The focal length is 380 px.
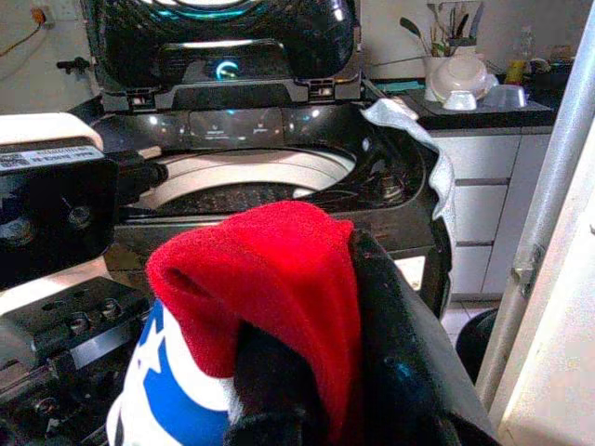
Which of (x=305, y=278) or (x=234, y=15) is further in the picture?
(x=234, y=15)

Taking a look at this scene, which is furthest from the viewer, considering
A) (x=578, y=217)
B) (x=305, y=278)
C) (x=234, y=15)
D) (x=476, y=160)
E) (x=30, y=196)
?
(x=476, y=160)

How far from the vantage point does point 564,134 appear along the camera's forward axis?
0.299m

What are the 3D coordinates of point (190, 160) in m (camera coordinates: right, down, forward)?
(-0.218, -0.119, 0.800)

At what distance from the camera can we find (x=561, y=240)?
0.307 m

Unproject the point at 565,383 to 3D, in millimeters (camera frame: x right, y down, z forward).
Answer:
(238, 146, 322)

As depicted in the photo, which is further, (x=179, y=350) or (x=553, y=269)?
(x=553, y=269)

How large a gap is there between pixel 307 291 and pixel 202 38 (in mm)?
668

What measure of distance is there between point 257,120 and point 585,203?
55.3 centimetres

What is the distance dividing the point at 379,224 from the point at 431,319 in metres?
0.315

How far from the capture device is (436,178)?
38.1cm

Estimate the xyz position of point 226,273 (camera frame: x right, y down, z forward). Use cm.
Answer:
(-1.1, 0.9, 6.1)

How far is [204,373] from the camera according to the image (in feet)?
0.226

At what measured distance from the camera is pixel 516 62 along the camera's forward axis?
1.075 m

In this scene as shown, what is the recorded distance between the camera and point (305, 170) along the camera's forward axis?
0.777 m

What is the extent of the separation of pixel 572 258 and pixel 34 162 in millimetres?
364

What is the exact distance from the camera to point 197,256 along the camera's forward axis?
61mm

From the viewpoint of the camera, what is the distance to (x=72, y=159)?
12.3 cm

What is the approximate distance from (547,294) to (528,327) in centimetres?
4.4

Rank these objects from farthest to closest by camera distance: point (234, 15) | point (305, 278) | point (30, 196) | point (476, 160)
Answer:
point (476, 160) > point (234, 15) > point (30, 196) > point (305, 278)

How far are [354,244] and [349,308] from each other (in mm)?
20

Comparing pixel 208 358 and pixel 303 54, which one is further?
pixel 303 54

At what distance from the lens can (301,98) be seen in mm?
688
